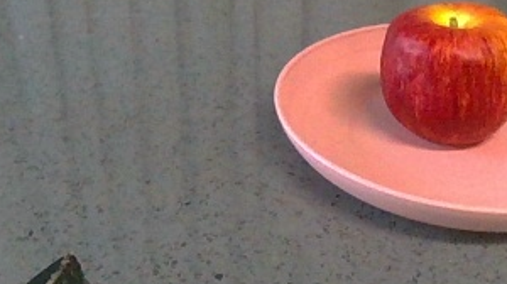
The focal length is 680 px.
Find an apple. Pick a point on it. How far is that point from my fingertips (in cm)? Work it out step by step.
Where the fingertips would meet: pixel (356, 265), depth ≈ 10.2 cm
Apple: pixel (450, 54), depth ≈ 30.9 cm
Forward = object depth - fingertip depth = 30.9 - 10.2 = 20.7 cm
Right of the fingertips ≈ 6.1 cm
Down from the fingertips ≈ -5.3 cm
Distance = sqrt(forward^2 + right^2 + down^2) = sqrt(20.7^2 + 6.1^2 + (-5.3)^2) = 22.2 cm
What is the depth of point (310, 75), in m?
0.38
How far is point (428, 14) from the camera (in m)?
0.34
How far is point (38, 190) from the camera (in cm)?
31.9
